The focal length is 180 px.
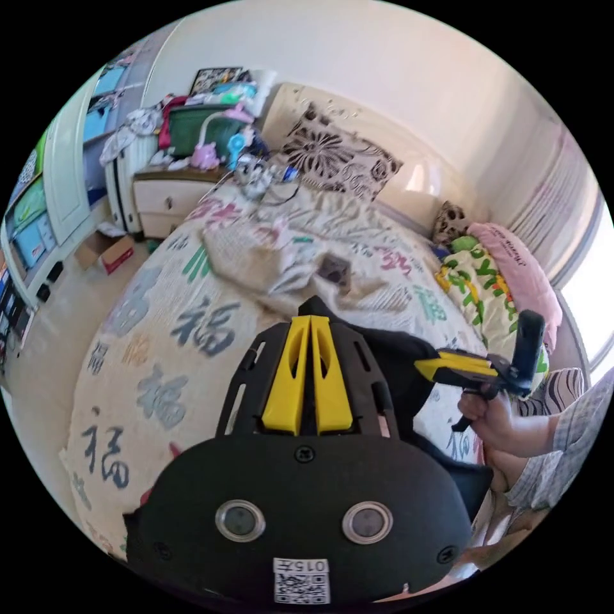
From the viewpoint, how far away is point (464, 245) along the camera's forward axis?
833 mm

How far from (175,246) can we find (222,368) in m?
0.328

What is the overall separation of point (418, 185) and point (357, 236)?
0.959m

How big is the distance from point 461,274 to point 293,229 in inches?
34.67

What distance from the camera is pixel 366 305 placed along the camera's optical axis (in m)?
0.353

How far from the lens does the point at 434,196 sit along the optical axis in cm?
99.7

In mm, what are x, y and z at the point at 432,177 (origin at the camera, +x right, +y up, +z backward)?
(913, 1013, -906)

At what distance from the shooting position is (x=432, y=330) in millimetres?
472

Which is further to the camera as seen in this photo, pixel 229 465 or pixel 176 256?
pixel 176 256

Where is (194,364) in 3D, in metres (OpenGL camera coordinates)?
(-0.176, -0.077, -0.232)

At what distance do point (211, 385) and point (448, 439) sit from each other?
0.498 metres

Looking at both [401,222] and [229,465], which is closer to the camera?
[229,465]

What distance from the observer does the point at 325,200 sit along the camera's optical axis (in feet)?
2.145

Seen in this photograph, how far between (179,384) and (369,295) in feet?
1.300

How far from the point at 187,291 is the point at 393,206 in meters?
1.354

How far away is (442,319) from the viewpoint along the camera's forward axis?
0.533 meters

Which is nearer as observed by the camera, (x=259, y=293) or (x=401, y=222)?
(x=259, y=293)

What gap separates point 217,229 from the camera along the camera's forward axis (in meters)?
0.385

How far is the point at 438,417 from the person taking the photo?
0.994 feet

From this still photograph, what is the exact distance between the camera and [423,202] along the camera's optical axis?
1.039 metres

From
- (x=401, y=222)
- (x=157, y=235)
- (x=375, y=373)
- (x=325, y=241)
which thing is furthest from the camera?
(x=401, y=222)

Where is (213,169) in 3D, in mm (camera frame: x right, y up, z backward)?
(-453, 671, -599)

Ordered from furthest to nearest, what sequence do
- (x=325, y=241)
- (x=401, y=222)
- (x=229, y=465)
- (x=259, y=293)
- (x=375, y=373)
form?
(x=401, y=222), (x=325, y=241), (x=259, y=293), (x=375, y=373), (x=229, y=465)
